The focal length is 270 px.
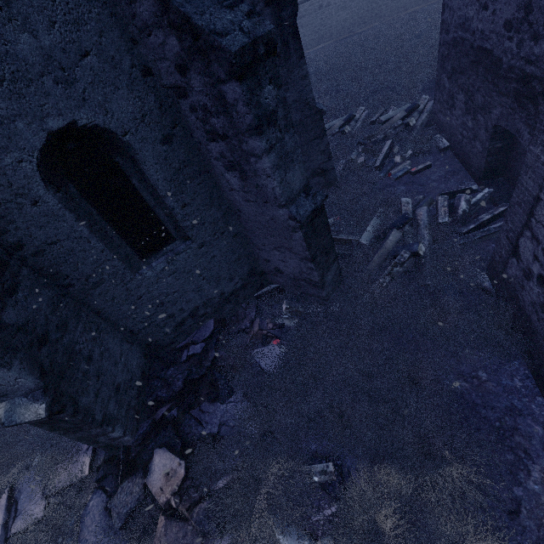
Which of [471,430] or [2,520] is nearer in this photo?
[471,430]

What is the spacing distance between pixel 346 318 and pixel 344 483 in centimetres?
231

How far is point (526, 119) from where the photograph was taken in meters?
4.15

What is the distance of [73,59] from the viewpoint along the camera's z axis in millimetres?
2609

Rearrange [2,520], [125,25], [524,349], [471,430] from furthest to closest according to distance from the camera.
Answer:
[2,520] > [524,349] > [471,430] > [125,25]

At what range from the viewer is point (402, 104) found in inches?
364

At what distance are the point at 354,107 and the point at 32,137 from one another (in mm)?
10611

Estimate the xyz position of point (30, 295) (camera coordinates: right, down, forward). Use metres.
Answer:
(-2.76, 0.27, 3.10)

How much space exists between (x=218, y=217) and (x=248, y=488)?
372 cm

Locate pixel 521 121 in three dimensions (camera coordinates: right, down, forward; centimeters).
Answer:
(392, -237, 427)

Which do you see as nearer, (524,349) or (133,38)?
(133,38)

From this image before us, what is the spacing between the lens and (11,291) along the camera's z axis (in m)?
2.92

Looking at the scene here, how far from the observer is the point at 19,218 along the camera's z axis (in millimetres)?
3012

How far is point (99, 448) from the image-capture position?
3865mm

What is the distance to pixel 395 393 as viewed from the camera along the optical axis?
144 inches

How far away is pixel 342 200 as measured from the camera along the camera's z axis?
6.70m

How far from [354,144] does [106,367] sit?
29.1 feet

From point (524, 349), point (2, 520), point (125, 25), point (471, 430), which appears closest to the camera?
point (125, 25)

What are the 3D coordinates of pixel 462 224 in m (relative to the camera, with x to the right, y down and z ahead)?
(3.78, -0.93, 5.39)

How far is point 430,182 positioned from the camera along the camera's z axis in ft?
21.8

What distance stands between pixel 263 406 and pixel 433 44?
16.4 meters

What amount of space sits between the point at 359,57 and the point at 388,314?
613 inches

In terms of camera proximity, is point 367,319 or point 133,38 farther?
point 367,319
